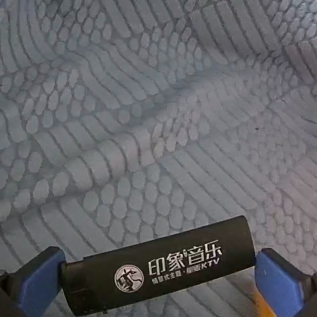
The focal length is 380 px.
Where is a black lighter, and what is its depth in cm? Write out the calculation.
Pixel: (162, 265)
Endpoints: (63, 292), (253, 242)
Size in the image = sqrt((253 - 63)^2 + (292 - 242)^2) = 196 px
Physical size ≈ 7.1 cm
Distance = focal length * physical size / size in the image = 380 * 7.1 / 196 = 13.8 cm
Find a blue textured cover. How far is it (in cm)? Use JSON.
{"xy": [162, 79], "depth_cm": 26.3}
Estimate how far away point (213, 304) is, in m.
0.186
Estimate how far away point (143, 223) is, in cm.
19.3
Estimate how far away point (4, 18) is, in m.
0.217
